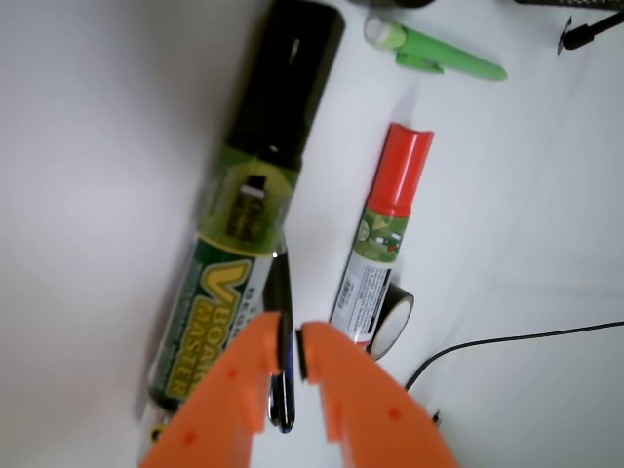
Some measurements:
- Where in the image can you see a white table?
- 87,146
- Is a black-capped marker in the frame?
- Yes.
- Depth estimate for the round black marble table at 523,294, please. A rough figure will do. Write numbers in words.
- Not in frame.
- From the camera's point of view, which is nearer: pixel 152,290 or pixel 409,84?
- Pixel 152,290.
